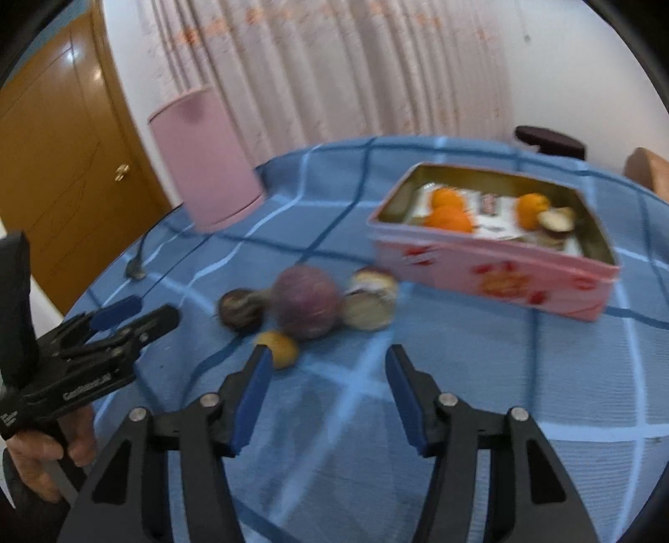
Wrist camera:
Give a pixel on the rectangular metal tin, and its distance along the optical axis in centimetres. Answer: x=494, y=276, 15 cm
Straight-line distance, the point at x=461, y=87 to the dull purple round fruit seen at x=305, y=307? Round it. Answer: Around 199 cm
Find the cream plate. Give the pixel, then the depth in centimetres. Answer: Cream plate not visible
